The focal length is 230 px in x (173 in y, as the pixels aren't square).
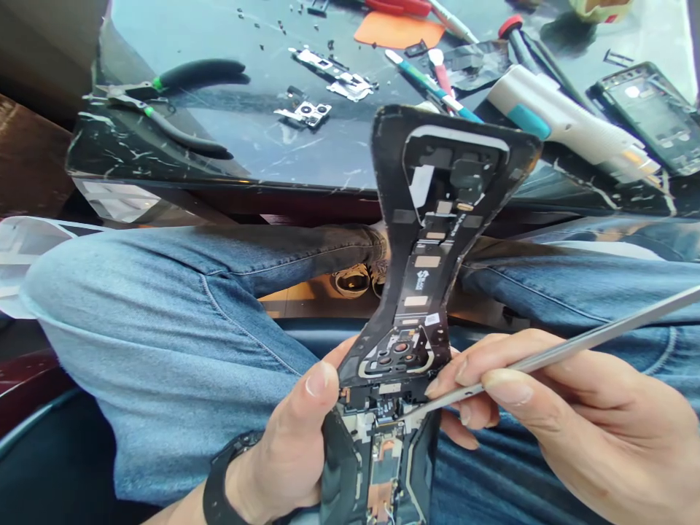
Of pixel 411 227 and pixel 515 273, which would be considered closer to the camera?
pixel 411 227

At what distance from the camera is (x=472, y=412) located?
0.397 feet

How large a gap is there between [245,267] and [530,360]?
0.272 m

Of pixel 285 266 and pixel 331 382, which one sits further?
pixel 285 266

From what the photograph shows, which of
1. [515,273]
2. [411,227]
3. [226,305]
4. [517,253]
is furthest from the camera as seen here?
[517,253]

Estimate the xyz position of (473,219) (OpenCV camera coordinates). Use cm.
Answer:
(5.4, -2.5, 9.9)

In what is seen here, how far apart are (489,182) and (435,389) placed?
14.1 cm

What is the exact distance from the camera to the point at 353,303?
77.5 cm

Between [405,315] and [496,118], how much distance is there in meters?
0.256

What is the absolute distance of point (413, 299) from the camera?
4.34 inches

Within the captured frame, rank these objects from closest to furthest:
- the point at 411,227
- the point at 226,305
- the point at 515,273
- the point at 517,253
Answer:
the point at 411,227 → the point at 226,305 → the point at 515,273 → the point at 517,253

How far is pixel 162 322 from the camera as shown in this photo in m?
0.202

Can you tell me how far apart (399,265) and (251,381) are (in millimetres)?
206

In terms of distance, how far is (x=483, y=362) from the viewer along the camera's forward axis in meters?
0.111

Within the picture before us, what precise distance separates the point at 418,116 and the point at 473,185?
0.114 ft

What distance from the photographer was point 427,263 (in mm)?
102

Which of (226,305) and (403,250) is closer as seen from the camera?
(403,250)

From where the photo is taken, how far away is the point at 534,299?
26.2cm

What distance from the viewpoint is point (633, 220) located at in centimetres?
42.3

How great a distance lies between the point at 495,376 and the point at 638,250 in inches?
17.70

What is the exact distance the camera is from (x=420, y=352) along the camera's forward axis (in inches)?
5.09

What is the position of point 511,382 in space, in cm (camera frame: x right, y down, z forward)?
(7.0, 6.9, 9.8)

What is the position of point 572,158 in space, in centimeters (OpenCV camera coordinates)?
(20.3, -12.5, 20.7)
